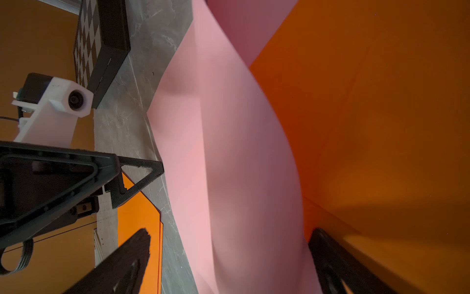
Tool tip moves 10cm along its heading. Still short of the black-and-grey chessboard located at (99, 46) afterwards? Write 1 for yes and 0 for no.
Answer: 1
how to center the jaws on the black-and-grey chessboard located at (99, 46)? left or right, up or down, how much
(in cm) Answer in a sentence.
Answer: To center the black-and-grey chessboard located at (99, 46) on the tool axis, the gripper moves 21.4cm to the left and 10.0cm up.
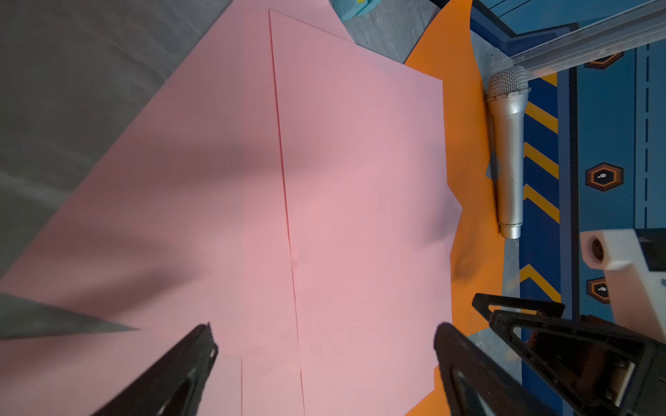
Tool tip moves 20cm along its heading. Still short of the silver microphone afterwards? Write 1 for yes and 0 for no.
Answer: 1
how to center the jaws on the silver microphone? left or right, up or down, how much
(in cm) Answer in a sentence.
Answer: To center the silver microphone on the tool axis, the gripper moves 25.7cm to the right and 0.3cm up.
